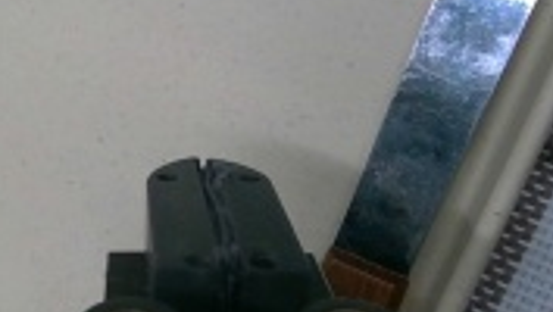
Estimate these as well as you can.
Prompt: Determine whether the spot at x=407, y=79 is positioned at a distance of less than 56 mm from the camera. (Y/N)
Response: N

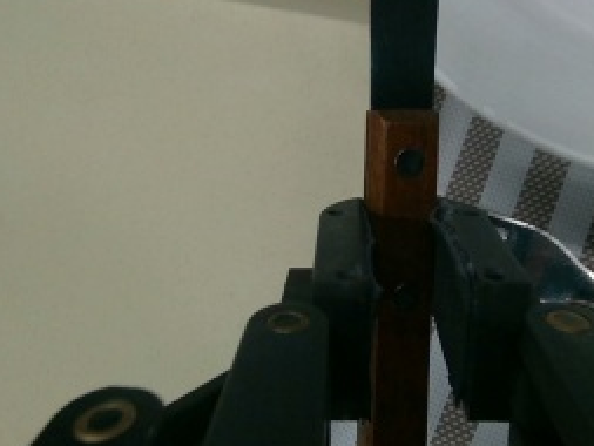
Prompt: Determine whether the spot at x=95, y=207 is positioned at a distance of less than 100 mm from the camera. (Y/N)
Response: N

